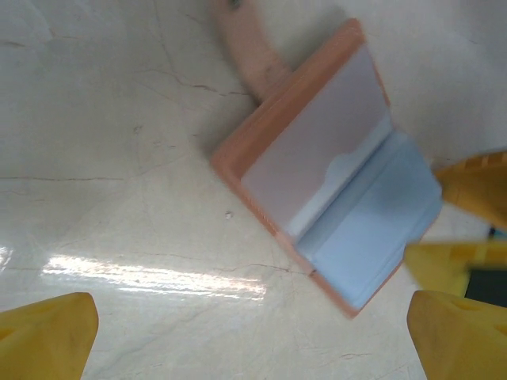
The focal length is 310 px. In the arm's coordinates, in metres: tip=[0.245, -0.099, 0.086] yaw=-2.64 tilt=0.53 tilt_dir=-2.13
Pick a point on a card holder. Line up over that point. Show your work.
Card holder: pixel (325, 182)
Where the gripper would land: (186, 236)
Offset right in the image ≈ 0.080 m
Offset up in the image ≈ 0.021 m
Image right, in the arm's axes = (cos(yaw), sin(yaw)) = (cos(-2.64), sin(-2.64)) = (-0.877, -0.481)
Image up, in the arm's axes = (-sin(yaw), cos(yaw)) = (0.481, -0.877)
Move = offset right × image right + offset up × image up = 0.080 × (-0.877, -0.481) + 0.021 × (0.481, -0.877) = (-0.060, -0.057) m
Goal = tip + move = (0.245, -0.099) + (-0.060, -0.057) = (0.185, -0.156) m
Length of the move = √((-0.060)² + (-0.057)²) = 0.083 m
Lined up before the move (within 0.02 m)? 0.083 ≥ 0.02, so no
